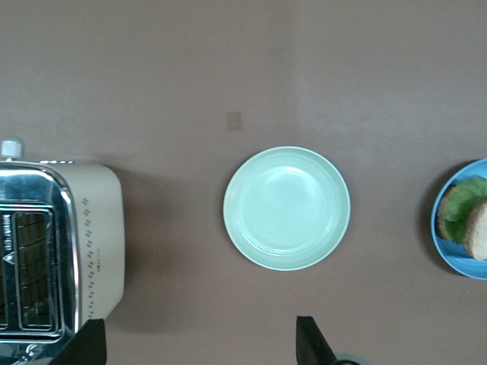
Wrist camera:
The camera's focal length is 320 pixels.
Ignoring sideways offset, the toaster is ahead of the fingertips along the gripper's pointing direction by 0.202 m.
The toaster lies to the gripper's left.
